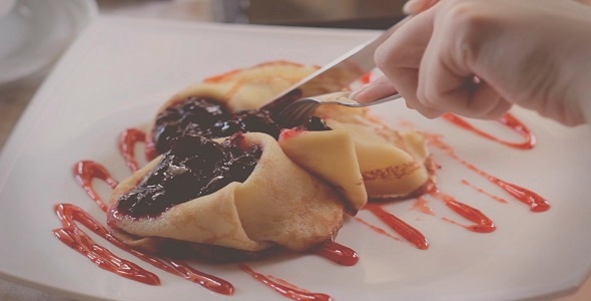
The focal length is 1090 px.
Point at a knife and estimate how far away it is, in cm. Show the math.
Position in the image: (336, 71)
Opposite edges: (262, 108), (410, 17)
Span in pixels = sqrt((410 - 262)**2 + (108 - 17)**2) = 174 px
True span ~ 9.1 cm
Distance = focal length * true span / span in pixels = 1090 * 9.1 / 174 = 57.0 cm
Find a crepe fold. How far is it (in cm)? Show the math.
Position in the image: (242, 209)
Opposite edges: (108, 221), (363, 197)
Span in pixels = sqrt((363 - 108)**2 + (221 - 197)**2) = 256 px
True span ~ 11.6 cm
Distance = focal length * true span / span in pixels = 1090 * 11.6 / 256 = 49.4 cm
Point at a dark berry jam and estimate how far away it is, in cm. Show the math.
Position in the image: (190, 174)
Opposite edges: (117, 208), (259, 145)
Span in pixels = sqrt((259 - 117)**2 + (208 - 145)**2) = 155 px
True span ~ 7.2 cm
Distance = focal length * true span / span in pixels = 1090 * 7.2 / 155 = 50.6 cm
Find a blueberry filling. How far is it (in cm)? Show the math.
Position in the image: (216, 122)
Opposite edges: (156, 122), (323, 120)
Span in pixels = sqrt((323 - 156)**2 + (122 - 120)**2) = 167 px
True span ~ 8.6 cm
Distance = focal length * true span / span in pixels = 1090 * 8.6 / 167 = 56.1 cm
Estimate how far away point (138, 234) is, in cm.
49.1
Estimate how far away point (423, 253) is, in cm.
48.9
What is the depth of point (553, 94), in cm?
41.5
